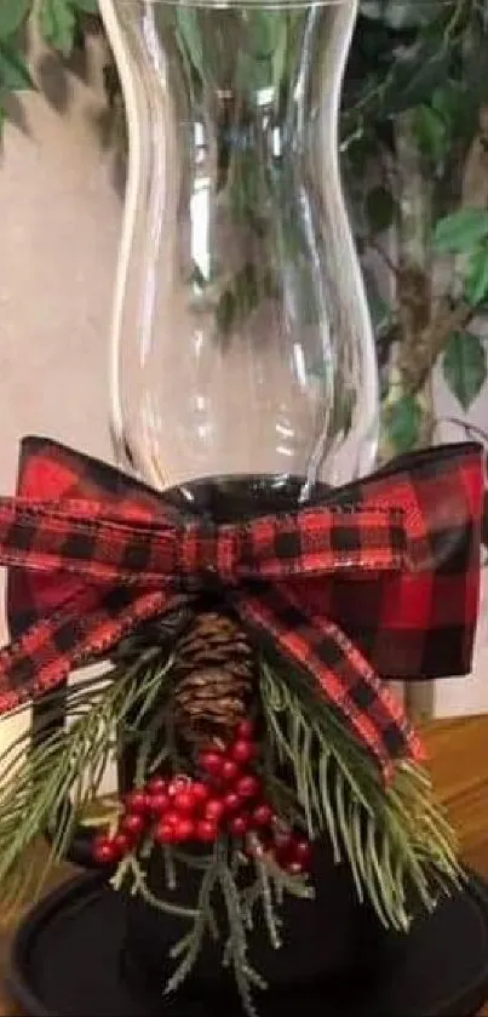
Q1. Estimate the actual length of the pine cone. Give it in cm. Answer in JSON.
A1. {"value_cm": 5}

Q2. How long is the ribbon tail at x=336, y=674? Give it in cm. Answer in JSON.
A2. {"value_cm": 9}

Q3. Teleop here, how wide is the bow loop at x=325, y=542 so I can set the jaws? Give it in cm. Answer in JSON.
A3. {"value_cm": 3}

Q4. In the real world, how wide is the ribbon tail at x=336, y=674? Give it in cm. Answer in JSON.
A4. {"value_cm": 2}

